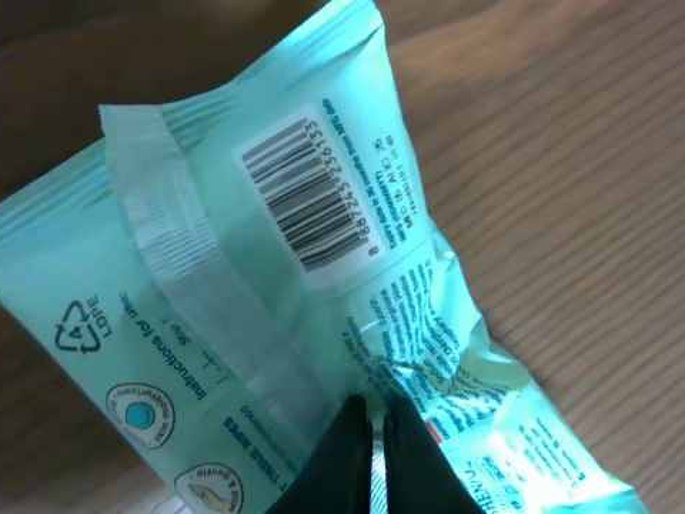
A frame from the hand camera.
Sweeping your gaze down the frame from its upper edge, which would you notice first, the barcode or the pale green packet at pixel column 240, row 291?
the barcode
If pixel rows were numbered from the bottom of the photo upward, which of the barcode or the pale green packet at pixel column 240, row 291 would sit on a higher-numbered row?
the barcode
